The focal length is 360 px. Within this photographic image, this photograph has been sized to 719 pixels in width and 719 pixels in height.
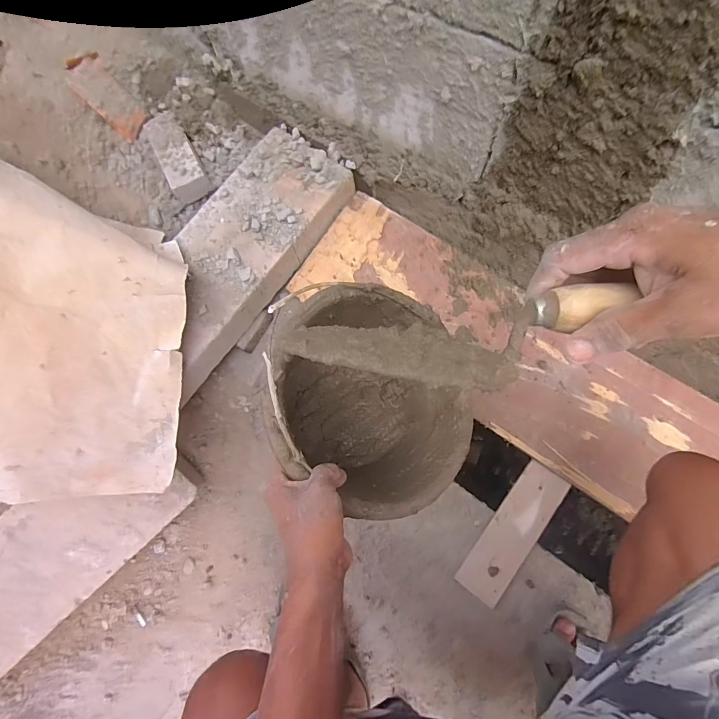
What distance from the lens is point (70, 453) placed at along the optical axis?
0.515 meters

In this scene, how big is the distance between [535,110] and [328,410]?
0.455 m

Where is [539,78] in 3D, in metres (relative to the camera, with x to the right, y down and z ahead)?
(0.203, -0.317, 0.410)

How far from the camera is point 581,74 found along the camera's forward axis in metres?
0.378

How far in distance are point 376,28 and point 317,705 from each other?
2.357 ft

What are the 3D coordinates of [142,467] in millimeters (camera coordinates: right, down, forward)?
(-328, 164, 549)

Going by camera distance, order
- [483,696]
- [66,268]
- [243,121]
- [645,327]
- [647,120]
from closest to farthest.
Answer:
[645,327]
[647,120]
[66,268]
[483,696]
[243,121]

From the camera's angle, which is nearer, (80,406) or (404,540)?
(80,406)

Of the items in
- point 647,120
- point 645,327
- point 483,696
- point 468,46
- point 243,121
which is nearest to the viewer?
point 645,327

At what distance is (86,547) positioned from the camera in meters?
0.627

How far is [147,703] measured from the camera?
0.637 metres

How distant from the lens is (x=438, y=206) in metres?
0.645

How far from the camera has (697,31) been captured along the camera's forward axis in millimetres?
313

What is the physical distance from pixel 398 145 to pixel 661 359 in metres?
0.575

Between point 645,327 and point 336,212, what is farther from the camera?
point 336,212

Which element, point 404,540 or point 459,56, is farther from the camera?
point 404,540

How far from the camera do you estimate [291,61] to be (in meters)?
0.612

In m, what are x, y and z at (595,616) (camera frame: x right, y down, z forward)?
(0.385, 0.418, 0.593)

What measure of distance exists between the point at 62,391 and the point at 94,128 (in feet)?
2.100

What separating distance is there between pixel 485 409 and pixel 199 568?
0.619 metres

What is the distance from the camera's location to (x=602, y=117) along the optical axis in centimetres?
40.2

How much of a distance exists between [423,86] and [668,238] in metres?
0.470

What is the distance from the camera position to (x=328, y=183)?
0.670 m
